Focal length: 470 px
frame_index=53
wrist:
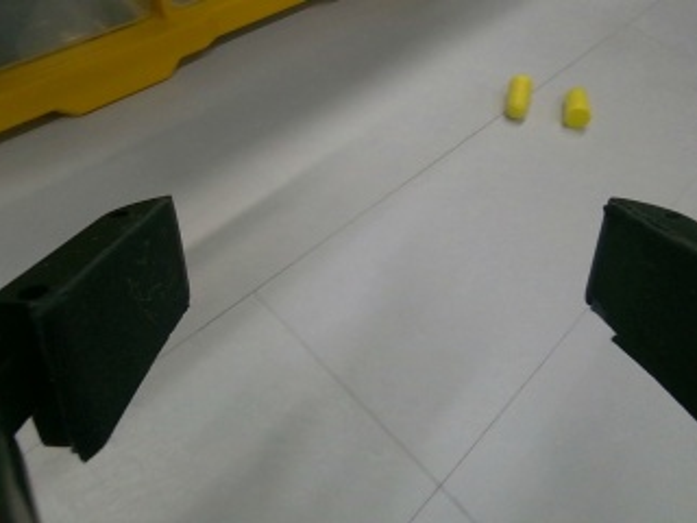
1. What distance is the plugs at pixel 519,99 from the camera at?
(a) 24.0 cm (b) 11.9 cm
a
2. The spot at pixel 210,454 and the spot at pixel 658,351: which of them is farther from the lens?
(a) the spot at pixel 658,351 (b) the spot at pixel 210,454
b
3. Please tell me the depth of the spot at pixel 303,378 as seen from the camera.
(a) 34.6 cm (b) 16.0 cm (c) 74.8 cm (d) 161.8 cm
b
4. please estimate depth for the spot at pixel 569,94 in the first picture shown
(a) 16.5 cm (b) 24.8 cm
b
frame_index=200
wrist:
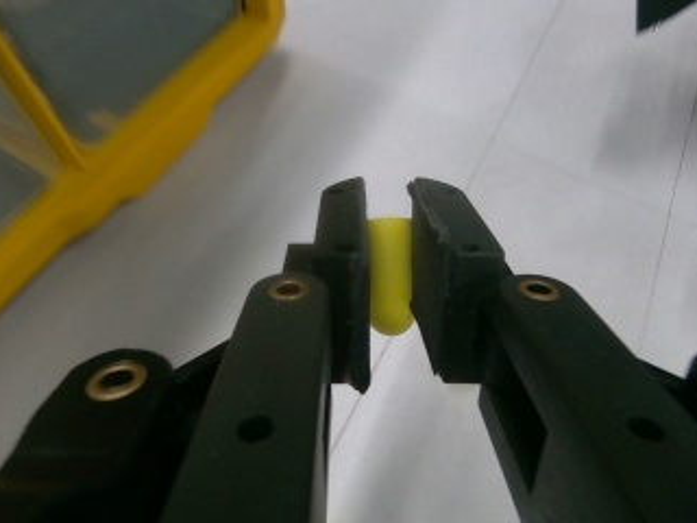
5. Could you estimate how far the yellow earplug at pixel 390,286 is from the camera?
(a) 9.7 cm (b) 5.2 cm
a
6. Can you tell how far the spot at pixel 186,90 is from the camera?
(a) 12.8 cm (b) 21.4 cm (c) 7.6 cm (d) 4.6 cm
b
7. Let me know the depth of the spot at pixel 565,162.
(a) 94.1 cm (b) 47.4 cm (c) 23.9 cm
c
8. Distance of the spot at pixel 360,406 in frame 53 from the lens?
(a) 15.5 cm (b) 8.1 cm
a
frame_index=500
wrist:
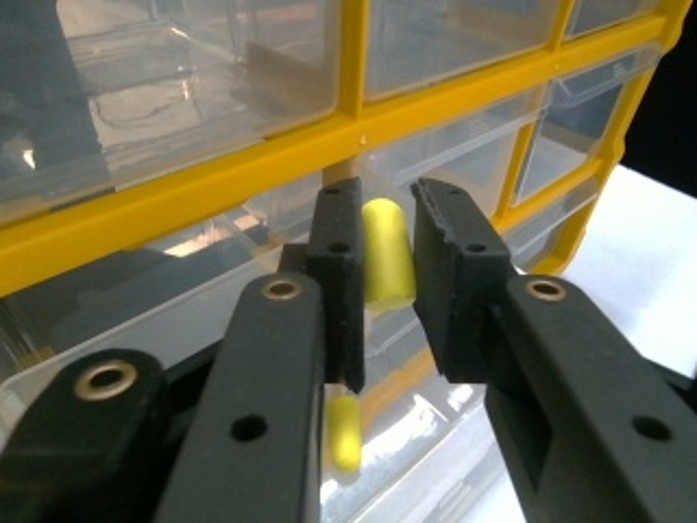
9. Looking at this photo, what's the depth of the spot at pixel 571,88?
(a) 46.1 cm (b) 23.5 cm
b
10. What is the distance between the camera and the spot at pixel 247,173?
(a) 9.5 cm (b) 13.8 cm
b
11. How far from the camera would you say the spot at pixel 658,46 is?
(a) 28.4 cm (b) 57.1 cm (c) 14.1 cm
a
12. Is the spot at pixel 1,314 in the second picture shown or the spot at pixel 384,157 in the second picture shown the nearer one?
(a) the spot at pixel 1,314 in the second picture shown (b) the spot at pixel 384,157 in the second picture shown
a
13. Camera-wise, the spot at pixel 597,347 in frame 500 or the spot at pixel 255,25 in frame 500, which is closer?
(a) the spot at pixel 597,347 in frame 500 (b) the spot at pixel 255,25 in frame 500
a
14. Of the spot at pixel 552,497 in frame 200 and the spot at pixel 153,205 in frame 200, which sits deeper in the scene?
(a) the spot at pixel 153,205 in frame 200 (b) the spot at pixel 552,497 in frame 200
a
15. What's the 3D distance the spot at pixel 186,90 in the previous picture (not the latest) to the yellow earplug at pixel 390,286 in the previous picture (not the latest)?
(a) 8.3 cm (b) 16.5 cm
b
